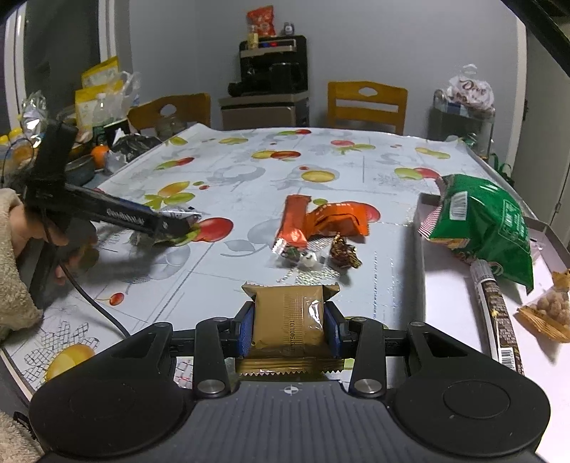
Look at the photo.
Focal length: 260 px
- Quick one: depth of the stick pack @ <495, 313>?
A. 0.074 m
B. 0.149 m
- B. 0.149 m
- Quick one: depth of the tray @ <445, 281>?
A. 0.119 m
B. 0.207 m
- B. 0.207 m
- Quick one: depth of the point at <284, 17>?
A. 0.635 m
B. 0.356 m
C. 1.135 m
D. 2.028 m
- C. 1.135 m
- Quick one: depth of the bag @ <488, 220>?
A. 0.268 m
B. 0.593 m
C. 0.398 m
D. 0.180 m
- D. 0.180 m
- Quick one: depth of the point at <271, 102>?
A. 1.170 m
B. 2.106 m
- A. 1.170 m
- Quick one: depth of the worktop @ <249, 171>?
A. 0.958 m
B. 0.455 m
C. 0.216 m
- B. 0.455 m
